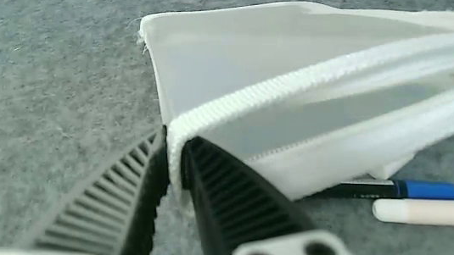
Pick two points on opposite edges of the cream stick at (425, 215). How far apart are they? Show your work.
True span ≈ 1.1 cm
Endpoints: (425, 225), (426, 200)
Span in the image = √((426 - 425)² + (225 - 200)²) = 25 px
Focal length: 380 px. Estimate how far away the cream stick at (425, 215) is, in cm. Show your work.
Distance from the camera = focal length × true span / span in the image = 380 × 1.1 / 25 = 16.7 cm
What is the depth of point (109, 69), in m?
0.267
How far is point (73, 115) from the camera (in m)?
0.247
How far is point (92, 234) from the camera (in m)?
0.080
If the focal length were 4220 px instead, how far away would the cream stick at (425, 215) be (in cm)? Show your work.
Distance from the camera = focal length × true span / span in the image = 4220 × 1.1 / 25 = 185.7 cm
